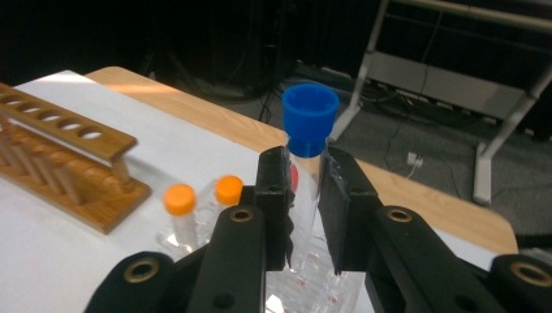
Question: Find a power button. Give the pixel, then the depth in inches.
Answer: not found

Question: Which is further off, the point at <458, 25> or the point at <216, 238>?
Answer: point at <458, 25>

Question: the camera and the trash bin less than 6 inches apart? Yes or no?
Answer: trash bin not visible

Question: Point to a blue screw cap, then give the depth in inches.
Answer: <309, 116>, 2.6 inches

